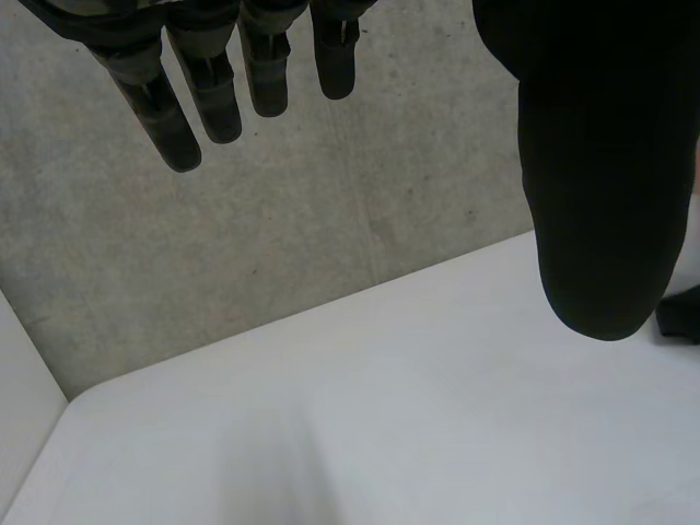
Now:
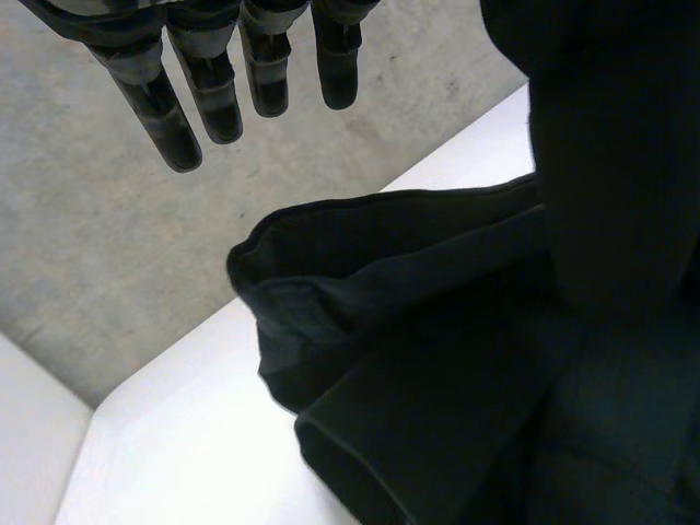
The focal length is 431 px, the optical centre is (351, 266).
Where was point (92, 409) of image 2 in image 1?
[67, 400]
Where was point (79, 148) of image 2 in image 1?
[137, 180]
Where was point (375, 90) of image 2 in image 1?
[403, 200]
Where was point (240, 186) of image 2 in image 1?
[261, 247]
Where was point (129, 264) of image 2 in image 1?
[144, 285]
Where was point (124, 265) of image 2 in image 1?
[139, 285]
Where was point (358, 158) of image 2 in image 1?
[370, 251]
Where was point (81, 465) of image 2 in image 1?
[45, 457]
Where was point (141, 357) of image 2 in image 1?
[125, 365]
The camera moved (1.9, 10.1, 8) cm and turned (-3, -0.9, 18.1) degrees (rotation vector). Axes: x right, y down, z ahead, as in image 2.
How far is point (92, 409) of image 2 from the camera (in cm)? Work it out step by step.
Match in image 1: (67, 400)
Lens distortion: small
With the camera's turn undone = (67, 400) rotated by (3, 0.9, -18.1) degrees = (132, 453)
Disparity in y = 453 - 409 = 44 px
Pixels from centre = 453 - 266 = 187 px
Depth = (focal length × move down - pixels from centre × move ahead) / disparity = (431 × 10.1 - 187 × 8) / 44 = (4353.1 - 1496) / 44 = 2857.1 / 44 = 64.9 cm
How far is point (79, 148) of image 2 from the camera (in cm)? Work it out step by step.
Match in image 1: (137, 180)
Lens distortion: small
With the camera's turn undone = (137, 180) rotated by (3, 0.9, -18.1) degrees = (124, 228)
Disparity in y = 228 - 148 = 80 px
Pixels from centre = 228 - 266 = -38 px
Depth = (focal length × move down - pixels from centre × move ahead) / disparity = (431 × 10.1 - (-38) × 8) / 80 = (4353.1 - (-304)) / 80 = 4657.1 / 80 = 58.2 cm
